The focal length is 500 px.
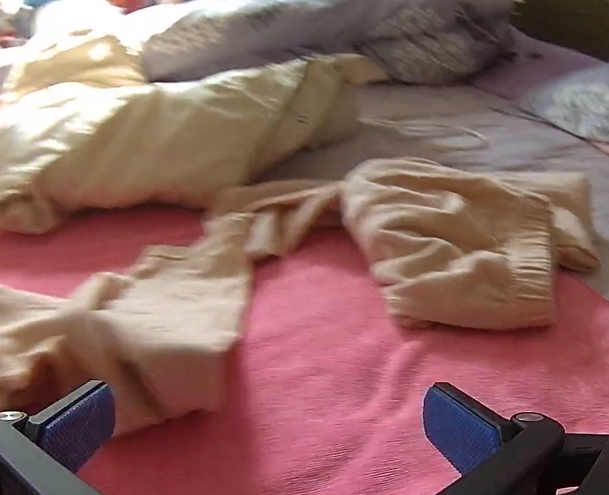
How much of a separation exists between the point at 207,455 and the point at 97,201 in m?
0.320

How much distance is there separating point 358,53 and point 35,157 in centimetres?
72.6

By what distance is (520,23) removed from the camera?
1.159m

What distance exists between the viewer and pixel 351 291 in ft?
1.086

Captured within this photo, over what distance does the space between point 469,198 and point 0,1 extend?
3050mm

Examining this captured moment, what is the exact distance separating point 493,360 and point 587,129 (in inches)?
22.99

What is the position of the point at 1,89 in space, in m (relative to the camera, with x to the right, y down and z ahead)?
(-0.617, -0.336, 0.855)

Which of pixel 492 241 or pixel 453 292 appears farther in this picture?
pixel 492 241

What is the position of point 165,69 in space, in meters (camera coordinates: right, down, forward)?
(-0.267, -0.352, 0.911)

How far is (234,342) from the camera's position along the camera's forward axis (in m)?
0.278

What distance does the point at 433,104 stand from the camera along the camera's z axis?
0.867 m

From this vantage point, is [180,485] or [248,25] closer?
[180,485]

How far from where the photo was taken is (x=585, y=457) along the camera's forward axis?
77 millimetres

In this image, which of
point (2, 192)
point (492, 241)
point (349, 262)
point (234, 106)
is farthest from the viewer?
point (234, 106)

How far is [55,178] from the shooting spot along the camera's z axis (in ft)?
1.421

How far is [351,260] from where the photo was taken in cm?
36.9

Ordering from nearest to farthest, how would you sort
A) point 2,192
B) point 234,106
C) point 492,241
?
point 492,241
point 2,192
point 234,106

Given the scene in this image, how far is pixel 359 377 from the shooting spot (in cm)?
25.1

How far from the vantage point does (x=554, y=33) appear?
3.503ft

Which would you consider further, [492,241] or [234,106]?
[234,106]

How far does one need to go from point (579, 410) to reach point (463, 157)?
0.454 meters

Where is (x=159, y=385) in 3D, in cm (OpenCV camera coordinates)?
(-6.5, 6.1, 21.1)

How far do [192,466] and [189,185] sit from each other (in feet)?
0.994
